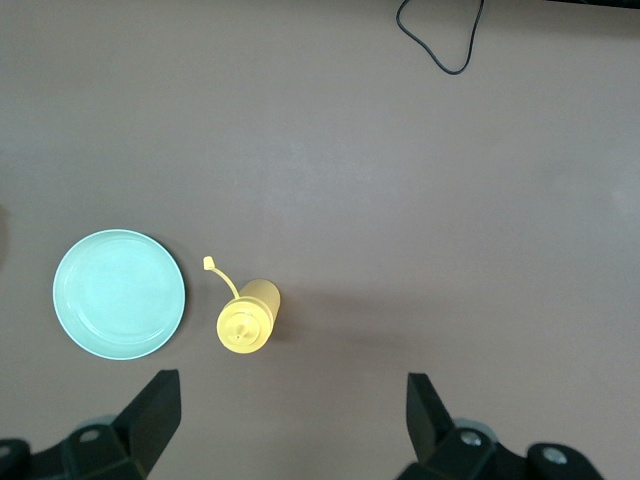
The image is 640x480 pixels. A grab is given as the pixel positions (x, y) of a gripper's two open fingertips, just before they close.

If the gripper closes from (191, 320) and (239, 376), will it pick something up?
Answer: No

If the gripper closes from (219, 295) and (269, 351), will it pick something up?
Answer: Yes

